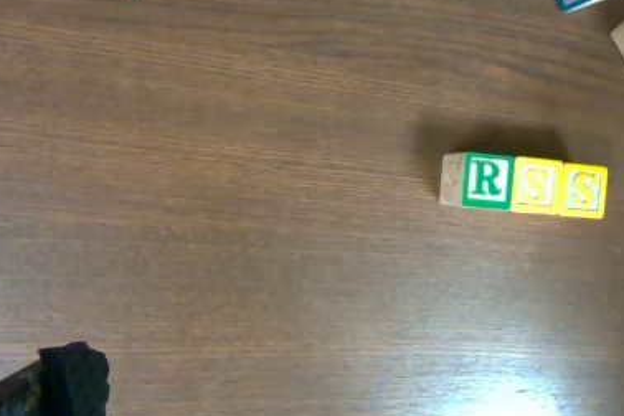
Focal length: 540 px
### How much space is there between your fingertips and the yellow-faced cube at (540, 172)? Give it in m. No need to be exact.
Approx. 0.23 m.

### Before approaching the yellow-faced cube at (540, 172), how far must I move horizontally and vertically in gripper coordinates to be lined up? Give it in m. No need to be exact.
Right: 0.10 m / down: 0.06 m.

